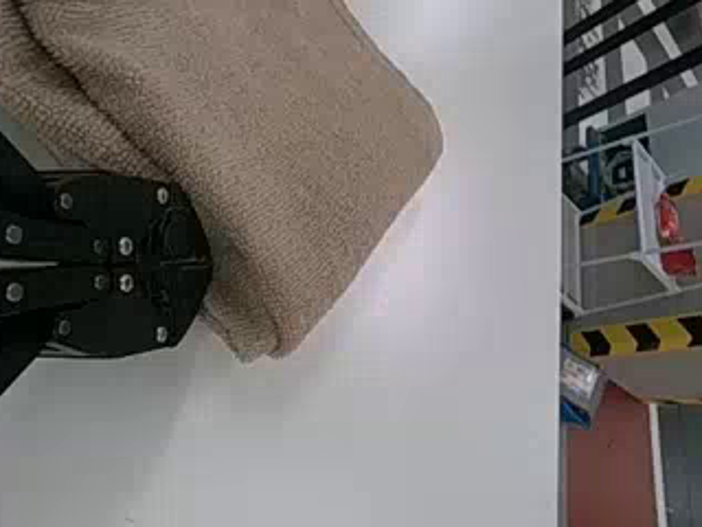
Compared with the spot at x=667, y=135, is the spot at x=446, y=282 closer to the camera?
A) Yes B) No
A
Seen from the camera, which is farther off, the spot at x=604, y=240 or the spot at x=437, y=321?
A) the spot at x=604, y=240 B) the spot at x=437, y=321
A
I need to know which of the spot at x=694, y=304 and the spot at x=457, y=165 is farther from the camera.
A) the spot at x=694, y=304 B) the spot at x=457, y=165
A
From this vantage point, how far off is the spot at x=402, y=102?
A) 63.8 centimetres B) 14.7 centimetres C) 30.6 centimetres
C
Can you estimate how far the spot at x=667, y=135 is from the spot at x=446, y=282?
A) 369.2 centimetres B) 234.3 centimetres C) 94.3 centimetres D) 148.6 centimetres
B
What's the 3D distance the spot at x=457, y=165 to the spot at x=402, y=102?
A) 2.0 centimetres B) 8.0 centimetres C) 4.0 centimetres
B
How far off is the spot at x=694, y=304 from the spot at x=604, y=240?
A) 51.5 centimetres B) 226.9 centimetres C) 476.4 centimetres D) 108.1 centimetres
A
